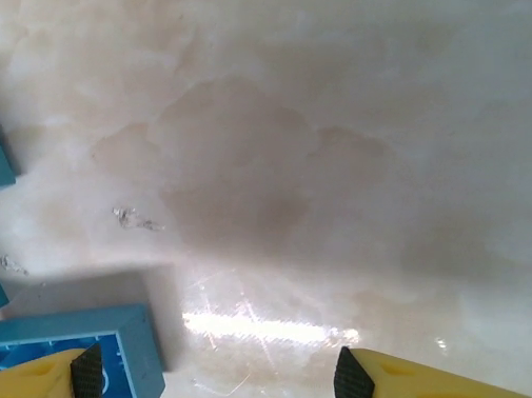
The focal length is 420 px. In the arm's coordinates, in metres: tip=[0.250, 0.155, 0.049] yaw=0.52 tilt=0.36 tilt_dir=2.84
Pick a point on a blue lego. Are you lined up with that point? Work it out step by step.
Blue lego: at (134, 342)
Spot straight below the gripper: (248, 300)
Error right in the image ~ -0.032 m
Error up in the image ~ -0.010 m
Image right, in the arm's axes = (cos(yaw), sin(yaw)) = (cos(0.52), sin(0.52)) = (0.868, 0.497)
Image up, in the arm's axes = (-sin(yaw), cos(yaw)) = (-0.497, 0.868)
Move = error right * image right + error up * image up = -0.032 * (0.868, 0.497) + (-0.010) * (-0.497, 0.868) = (-0.023, -0.025) m
Target = tip + move = (0.250, 0.155) + (-0.023, -0.025) = (0.227, 0.130) m
Length of the move = sqrt((-0.023)**2 + (-0.025)**2) = 0.034 m
Lined up (within 0.02 m)? 0.034 >= 0.02, so no
